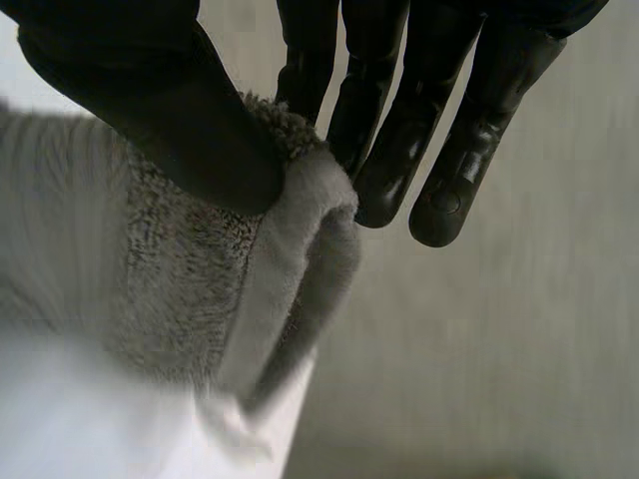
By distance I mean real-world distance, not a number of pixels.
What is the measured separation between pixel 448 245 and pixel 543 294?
18.2cm

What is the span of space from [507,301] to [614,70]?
1.225 feet

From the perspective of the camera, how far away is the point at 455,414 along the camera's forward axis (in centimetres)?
78.5

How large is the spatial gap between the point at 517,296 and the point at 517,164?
0.23 metres

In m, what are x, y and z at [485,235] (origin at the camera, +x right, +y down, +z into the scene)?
(0.274, -0.002, 0.634)

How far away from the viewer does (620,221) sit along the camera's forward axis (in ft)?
1.93

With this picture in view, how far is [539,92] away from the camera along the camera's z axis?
0.54 metres

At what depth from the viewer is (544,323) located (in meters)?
0.68

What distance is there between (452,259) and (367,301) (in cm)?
16.8

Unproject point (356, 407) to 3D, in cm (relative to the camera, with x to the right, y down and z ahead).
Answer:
(8.5, 35.7, 81.5)

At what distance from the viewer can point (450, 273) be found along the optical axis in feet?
2.20

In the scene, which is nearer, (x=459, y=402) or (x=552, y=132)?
(x=552, y=132)

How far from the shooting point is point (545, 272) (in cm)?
64.0

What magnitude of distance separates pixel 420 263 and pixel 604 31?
0.40 meters

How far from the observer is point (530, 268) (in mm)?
642

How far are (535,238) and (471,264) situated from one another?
0.346 feet

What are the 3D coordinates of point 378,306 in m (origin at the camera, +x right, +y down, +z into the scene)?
(0.115, 0.129, 0.721)

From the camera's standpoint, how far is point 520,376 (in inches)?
28.48

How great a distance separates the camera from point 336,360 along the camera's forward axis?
782mm
